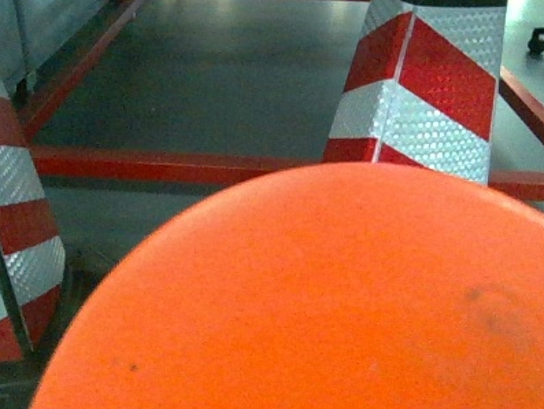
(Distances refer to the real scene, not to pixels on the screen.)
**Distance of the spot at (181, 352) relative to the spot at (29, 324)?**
642 mm

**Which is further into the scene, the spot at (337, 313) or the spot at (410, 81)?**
The spot at (410, 81)

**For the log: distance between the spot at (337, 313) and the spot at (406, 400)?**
16 mm

